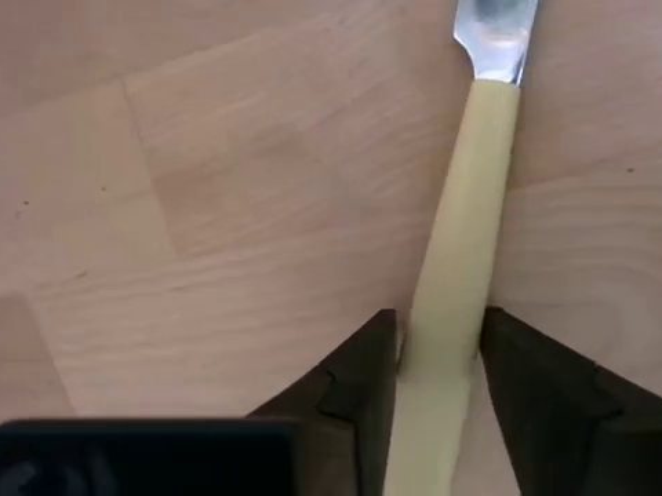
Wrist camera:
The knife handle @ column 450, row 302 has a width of 1.3 centimeters.
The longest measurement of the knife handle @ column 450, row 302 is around 6.1 centimeters.
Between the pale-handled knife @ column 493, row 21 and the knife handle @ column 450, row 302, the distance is 5.5 centimeters.
